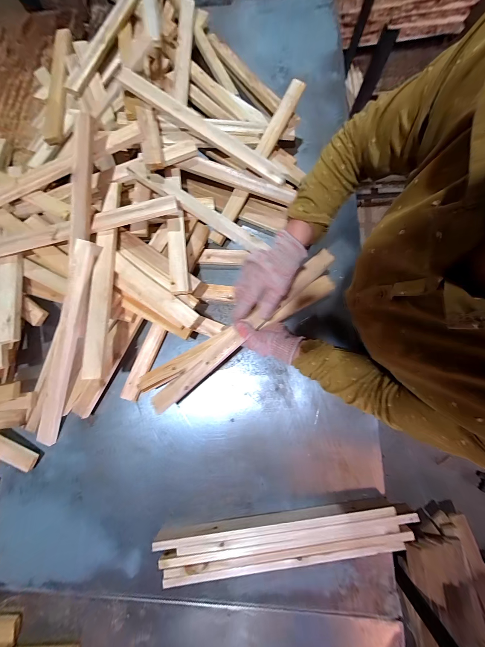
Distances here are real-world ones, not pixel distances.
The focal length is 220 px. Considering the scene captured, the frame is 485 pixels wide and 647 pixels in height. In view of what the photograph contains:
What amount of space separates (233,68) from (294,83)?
25.3cm

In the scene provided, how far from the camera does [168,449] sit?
51.5cm

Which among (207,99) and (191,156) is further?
(207,99)

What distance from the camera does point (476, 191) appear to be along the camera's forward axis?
15.7 centimetres

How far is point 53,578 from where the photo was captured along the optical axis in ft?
1.528

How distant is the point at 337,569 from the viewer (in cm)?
47.6

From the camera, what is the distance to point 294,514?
47.4 centimetres

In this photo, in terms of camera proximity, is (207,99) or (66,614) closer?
(66,614)

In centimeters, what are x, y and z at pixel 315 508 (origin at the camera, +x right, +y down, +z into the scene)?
(16.2, 40.9, 47.9)

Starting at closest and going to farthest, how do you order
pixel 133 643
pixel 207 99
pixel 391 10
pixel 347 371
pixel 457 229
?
1. pixel 457 229
2. pixel 347 371
3. pixel 133 643
4. pixel 207 99
5. pixel 391 10

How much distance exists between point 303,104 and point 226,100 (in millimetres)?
243

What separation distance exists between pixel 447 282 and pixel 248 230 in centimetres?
52.8

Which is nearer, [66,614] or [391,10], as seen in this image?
[66,614]

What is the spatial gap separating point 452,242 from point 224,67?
963 mm

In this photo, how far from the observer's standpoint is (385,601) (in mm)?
461

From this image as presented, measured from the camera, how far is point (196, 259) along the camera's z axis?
0.584 metres

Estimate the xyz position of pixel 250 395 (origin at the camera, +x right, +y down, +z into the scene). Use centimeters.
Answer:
(1.9, 18.0, 54.5)

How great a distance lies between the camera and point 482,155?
0.497 feet

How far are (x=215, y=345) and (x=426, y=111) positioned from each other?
1.417 feet

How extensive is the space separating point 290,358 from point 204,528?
0.414m

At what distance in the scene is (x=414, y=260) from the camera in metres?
0.222

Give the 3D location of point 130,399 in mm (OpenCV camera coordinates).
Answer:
(-274, 186, 530)

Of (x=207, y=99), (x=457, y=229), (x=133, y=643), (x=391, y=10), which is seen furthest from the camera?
(x=391, y=10)
